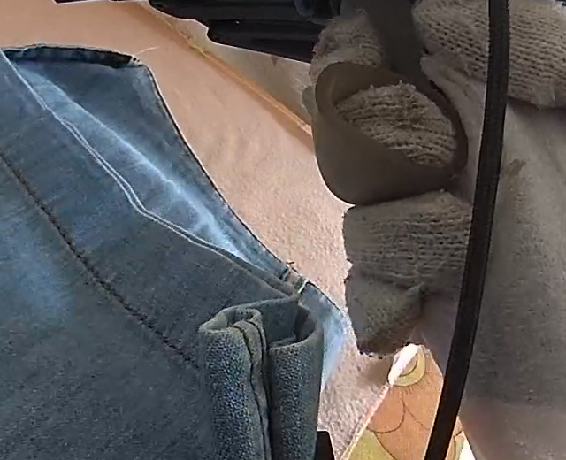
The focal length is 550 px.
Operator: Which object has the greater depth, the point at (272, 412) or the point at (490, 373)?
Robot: The point at (490, 373)
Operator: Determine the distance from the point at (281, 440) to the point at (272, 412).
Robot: 0.005 metres
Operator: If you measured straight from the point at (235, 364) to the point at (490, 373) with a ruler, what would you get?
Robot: 0.062 metres
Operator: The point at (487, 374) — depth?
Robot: 0.111 metres
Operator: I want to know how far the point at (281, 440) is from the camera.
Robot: 0.082 metres
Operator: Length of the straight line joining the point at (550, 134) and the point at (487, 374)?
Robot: 0.055 metres
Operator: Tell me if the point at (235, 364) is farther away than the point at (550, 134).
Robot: No
